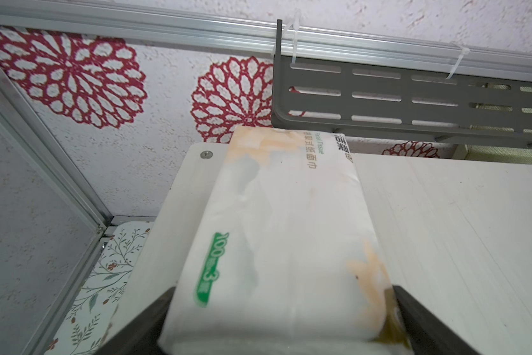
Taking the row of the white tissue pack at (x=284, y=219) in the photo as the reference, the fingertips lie below it.
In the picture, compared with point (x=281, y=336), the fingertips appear higher.
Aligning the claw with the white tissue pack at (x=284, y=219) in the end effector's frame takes 0.3 cm to the left and 2.9 cm up.
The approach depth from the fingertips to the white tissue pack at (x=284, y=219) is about 1.5 cm.
